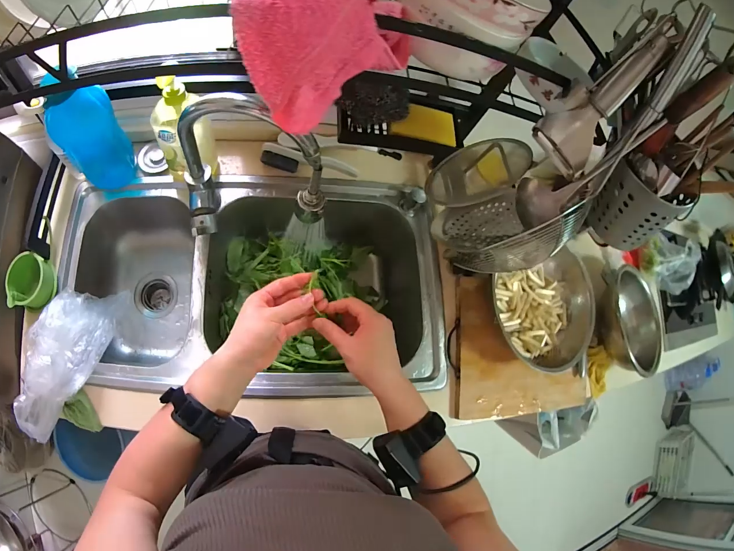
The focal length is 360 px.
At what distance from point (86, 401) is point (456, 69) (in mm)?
715

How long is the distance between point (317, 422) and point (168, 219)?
53.6cm

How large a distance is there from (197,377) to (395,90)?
489 millimetres

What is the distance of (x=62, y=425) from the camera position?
836 mm

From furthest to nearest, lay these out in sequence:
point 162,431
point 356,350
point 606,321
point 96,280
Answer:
point 606,321
point 96,280
point 356,350
point 162,431

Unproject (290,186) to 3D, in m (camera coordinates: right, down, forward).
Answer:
(-0.151, -0.178, 0.681)

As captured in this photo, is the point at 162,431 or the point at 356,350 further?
the point at 356,350

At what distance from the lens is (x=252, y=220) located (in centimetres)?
78.5

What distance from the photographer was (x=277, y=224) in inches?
32.32

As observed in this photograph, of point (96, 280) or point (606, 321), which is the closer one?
point (96, 280)

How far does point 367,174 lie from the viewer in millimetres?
718

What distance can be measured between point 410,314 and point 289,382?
0.932 feet

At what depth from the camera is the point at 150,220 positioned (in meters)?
0.67

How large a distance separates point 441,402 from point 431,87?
56.0 centimetres

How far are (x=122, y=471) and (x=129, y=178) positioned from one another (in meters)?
0.54

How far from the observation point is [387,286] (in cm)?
81.8

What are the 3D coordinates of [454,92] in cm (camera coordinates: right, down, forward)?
(15.8, -31.2, 53.9)

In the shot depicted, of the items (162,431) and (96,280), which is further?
(96,280)

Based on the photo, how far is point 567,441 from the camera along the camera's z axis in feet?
2.64

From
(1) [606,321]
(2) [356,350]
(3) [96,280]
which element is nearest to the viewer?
(2) [356,350]

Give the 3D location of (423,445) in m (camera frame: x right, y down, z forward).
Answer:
(0.069, 0.194, 0.372)

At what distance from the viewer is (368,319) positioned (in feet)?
1.39

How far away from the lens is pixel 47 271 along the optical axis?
45.6 centimetres
